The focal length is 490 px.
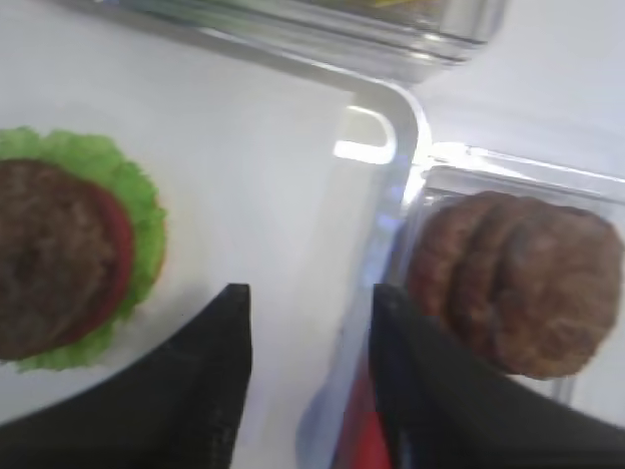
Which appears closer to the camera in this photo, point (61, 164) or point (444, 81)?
point (61, 164)

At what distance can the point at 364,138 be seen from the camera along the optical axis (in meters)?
0.269

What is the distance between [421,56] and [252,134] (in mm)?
96

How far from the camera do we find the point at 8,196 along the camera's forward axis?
0.736 ft

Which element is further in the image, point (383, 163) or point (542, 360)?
point (383, 163)

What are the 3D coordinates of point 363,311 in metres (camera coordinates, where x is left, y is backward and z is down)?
(-0.028, -0.271, 0.042)

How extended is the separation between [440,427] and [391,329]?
3.3 cm

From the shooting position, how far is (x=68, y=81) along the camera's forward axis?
25.5 centimetres

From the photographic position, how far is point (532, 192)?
0.281 meters

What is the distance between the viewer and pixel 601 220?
0.833 ft

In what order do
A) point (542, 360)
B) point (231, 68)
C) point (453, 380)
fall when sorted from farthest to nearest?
1. point (231, 68)
2. point (542, 360)
3. point (453, 380)

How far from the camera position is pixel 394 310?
0.102 meters

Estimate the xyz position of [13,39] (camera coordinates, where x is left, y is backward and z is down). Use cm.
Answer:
(15.4, -25.1, -10.0)

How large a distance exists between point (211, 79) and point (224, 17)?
0.038m

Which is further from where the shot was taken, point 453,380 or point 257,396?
point 257,396

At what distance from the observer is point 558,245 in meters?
0.226

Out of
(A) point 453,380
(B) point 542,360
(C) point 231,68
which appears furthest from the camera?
(C) point 231,68

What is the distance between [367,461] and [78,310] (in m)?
0.147

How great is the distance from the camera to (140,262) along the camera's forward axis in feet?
0.801

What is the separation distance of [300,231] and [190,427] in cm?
20.7

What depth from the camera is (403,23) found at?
21.2cm

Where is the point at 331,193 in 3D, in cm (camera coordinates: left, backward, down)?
(-1.0, -27.1, -2.3)

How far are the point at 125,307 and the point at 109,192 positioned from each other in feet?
0.187
